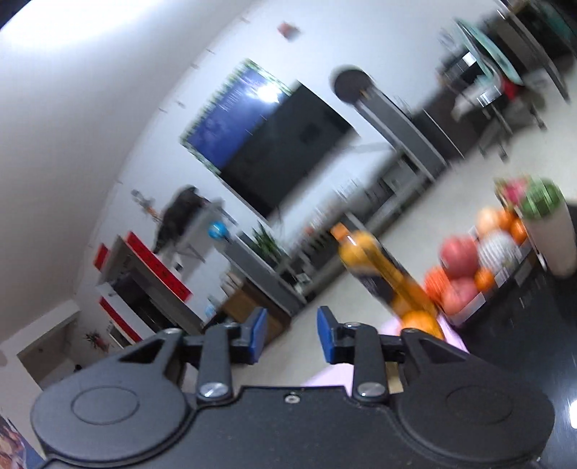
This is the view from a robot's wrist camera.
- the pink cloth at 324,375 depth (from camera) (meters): 0.68
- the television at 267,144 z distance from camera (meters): 2.31
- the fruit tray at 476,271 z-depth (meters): 0.42
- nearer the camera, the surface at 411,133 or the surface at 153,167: surface at 411,133
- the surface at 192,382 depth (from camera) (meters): 3.23
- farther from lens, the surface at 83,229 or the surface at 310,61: surface at 83,229
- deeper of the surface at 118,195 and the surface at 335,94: surface at 118,195
